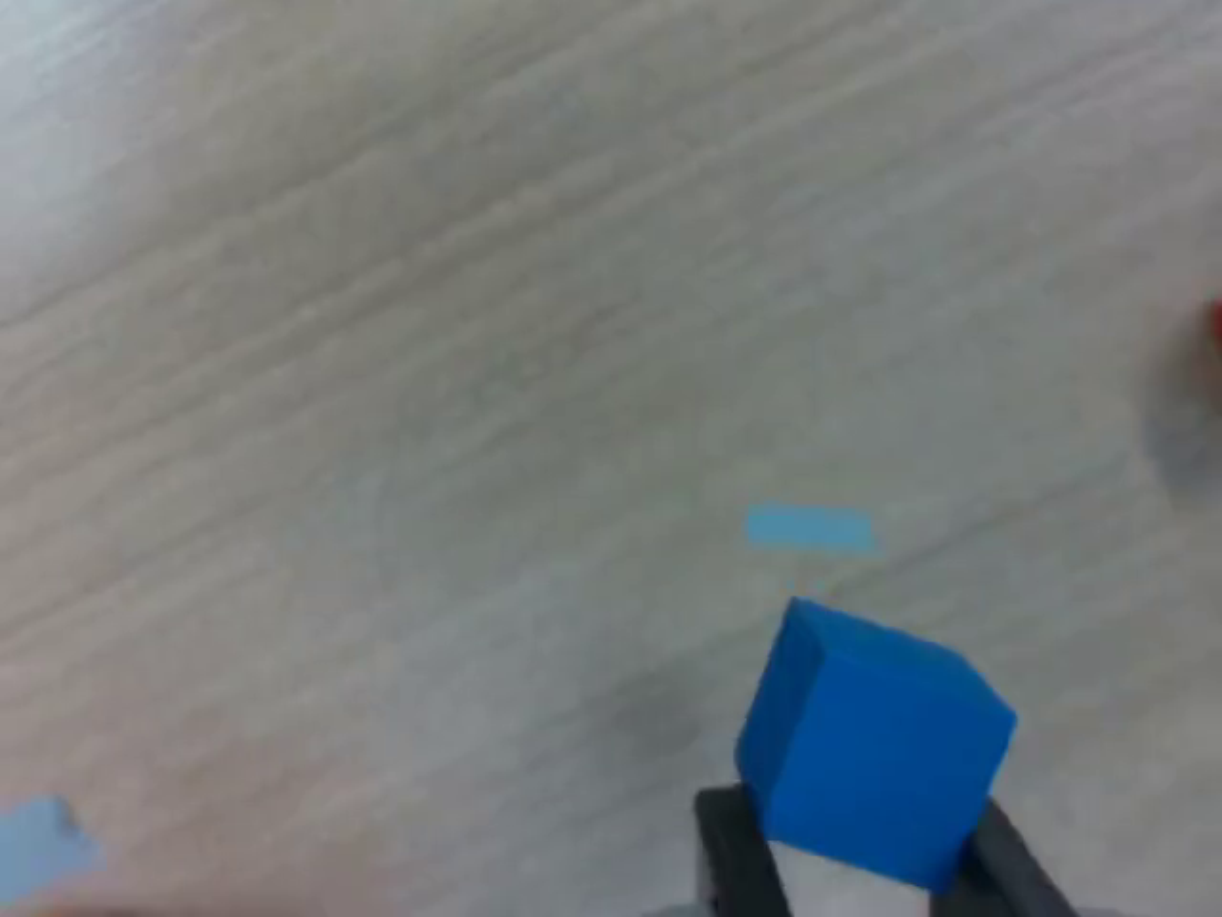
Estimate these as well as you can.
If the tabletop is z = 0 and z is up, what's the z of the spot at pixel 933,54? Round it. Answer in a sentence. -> Its height is 0 cm.
